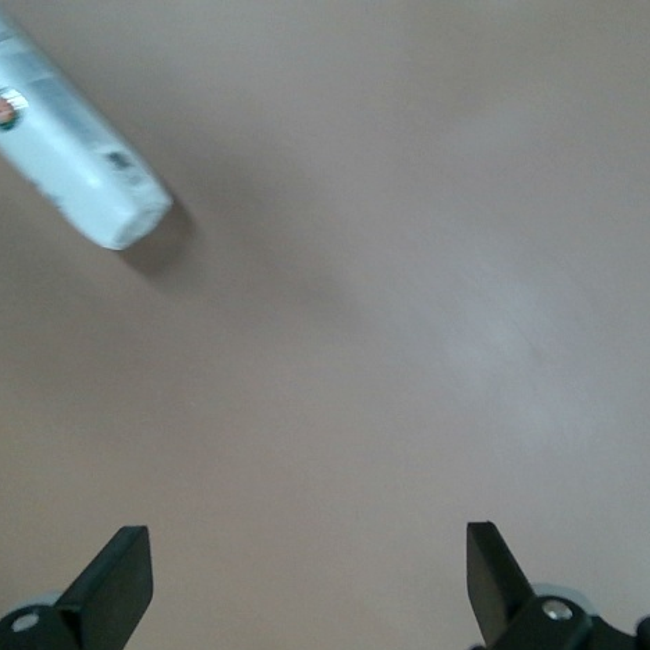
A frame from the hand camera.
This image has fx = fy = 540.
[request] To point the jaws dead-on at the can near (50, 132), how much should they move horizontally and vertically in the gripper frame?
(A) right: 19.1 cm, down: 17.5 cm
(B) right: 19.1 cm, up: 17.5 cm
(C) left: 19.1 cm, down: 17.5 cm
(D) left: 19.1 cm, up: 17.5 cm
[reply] D
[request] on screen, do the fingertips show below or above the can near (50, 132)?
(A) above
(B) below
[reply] B
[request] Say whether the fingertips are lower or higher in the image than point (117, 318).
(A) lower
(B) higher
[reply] A
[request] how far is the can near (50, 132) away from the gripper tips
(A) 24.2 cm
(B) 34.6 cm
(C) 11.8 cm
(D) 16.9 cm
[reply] B
